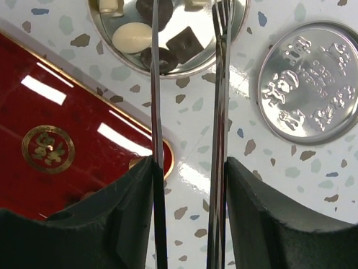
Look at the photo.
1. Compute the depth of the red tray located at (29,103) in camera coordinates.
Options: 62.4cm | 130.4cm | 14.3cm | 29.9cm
29.9cm
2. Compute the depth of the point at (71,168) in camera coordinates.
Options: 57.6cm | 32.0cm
32.0cm
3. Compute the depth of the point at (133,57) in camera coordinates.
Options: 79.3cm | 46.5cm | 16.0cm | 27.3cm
27.3cm
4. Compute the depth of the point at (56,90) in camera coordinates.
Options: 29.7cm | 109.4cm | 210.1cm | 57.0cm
29.7cm
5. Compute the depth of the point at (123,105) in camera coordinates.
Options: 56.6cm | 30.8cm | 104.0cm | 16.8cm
30.8cm
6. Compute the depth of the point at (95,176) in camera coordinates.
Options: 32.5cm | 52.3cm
32.5cm
